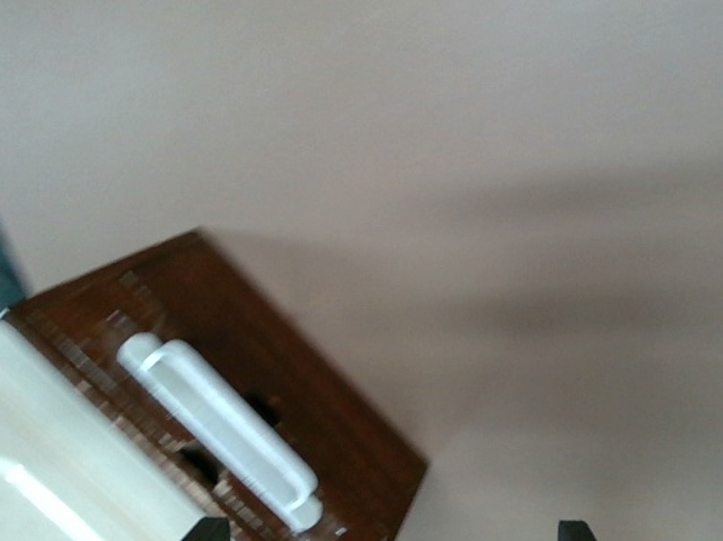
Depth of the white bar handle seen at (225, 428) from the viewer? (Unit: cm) 43.8 centimetres or so.
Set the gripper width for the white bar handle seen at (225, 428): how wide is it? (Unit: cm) 4.5 centimetres
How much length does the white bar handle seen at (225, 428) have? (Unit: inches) It's about 8.2 inches long.
